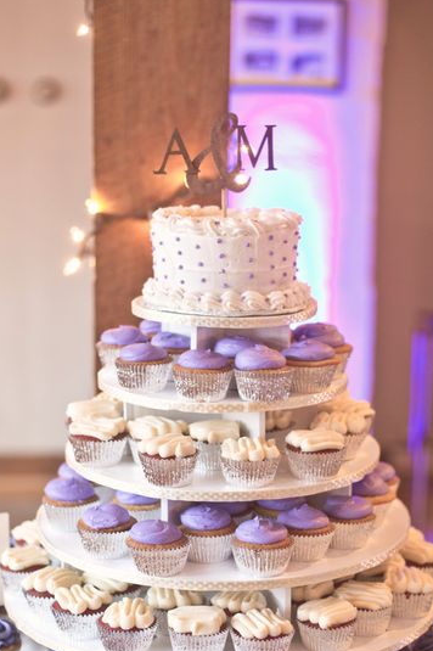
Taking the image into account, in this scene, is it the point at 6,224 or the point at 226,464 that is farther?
the point at 6,224

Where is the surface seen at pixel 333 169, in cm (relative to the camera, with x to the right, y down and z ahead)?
(54, -71, 552)

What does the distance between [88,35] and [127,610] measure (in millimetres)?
3876

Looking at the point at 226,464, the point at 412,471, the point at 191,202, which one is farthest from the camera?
the point at 412,471

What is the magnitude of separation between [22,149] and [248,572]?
3821 millimetres

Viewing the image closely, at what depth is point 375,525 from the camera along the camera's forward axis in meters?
2.96

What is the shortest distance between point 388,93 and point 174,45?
7.36ft

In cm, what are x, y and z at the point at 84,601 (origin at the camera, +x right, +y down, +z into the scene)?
(-30, 62, 268)

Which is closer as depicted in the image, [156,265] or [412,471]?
[156,265]

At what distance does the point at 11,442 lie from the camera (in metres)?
6.30

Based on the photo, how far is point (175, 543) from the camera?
8.54ft

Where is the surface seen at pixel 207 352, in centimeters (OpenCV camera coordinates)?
(-2, 6, 273)

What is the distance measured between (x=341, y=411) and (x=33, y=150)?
11.4ft

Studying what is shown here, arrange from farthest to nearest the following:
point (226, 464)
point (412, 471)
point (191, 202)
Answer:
point (412, 471)
point (191, 202)
point (226, 464)

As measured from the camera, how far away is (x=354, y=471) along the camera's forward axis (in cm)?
283

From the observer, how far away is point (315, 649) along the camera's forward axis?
2.66 meters

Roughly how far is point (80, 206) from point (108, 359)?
311cm

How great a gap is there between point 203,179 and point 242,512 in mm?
1279

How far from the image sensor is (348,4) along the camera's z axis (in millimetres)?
5413

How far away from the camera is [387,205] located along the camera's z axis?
582cm

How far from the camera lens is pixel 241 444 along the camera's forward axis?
8.65 ft

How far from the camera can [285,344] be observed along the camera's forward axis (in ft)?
9.42

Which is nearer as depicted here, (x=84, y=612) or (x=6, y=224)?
(x=84, y=612)
